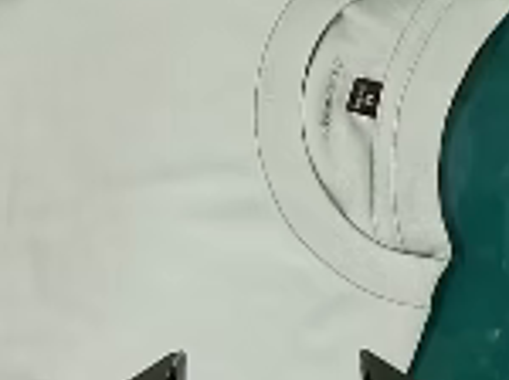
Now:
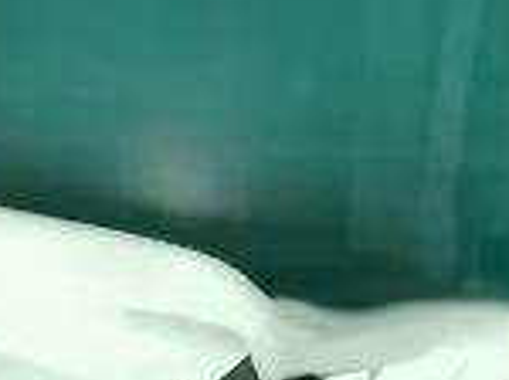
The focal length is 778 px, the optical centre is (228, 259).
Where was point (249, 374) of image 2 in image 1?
on the gripper
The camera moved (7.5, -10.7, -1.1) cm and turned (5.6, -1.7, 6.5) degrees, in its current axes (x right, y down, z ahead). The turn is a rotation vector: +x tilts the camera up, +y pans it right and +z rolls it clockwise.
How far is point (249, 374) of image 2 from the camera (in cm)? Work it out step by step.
Match in image 1: it moves with the camera, so can't triangulate
Estimated depth ≈ 15.4 cm
